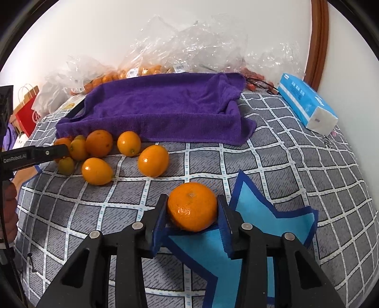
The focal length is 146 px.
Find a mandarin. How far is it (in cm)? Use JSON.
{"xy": [192, 206], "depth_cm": 9.8}
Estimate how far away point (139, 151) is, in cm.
18.0
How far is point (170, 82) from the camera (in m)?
0.312
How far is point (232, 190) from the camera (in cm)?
14.1
